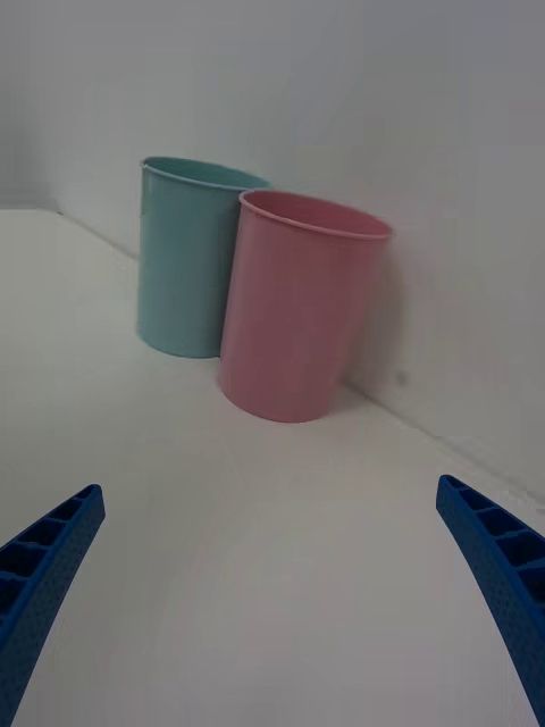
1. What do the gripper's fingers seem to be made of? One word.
Plastic
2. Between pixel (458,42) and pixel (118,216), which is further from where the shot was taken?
Pixel (118,216).
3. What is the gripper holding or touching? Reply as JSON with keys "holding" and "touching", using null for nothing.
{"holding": null, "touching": null}
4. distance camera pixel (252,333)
47.1 centimetres.
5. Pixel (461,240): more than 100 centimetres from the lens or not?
No.
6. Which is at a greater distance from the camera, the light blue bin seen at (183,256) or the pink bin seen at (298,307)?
The light blue bin.
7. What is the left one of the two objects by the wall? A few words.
A light blue bin
